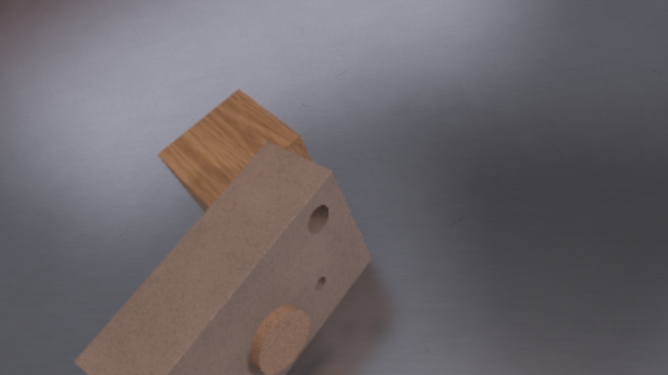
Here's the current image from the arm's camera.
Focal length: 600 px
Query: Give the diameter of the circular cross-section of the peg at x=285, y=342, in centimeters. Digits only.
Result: 3.5
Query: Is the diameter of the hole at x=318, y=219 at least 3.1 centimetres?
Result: No.
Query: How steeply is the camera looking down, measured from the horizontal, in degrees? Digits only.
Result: 50
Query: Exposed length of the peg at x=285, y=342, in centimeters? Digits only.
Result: 0.7
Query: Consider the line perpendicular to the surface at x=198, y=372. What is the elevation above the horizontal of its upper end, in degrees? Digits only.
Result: 0
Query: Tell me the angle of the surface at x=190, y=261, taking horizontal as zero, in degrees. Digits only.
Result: 0
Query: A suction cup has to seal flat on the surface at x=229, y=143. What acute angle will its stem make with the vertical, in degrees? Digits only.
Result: 0
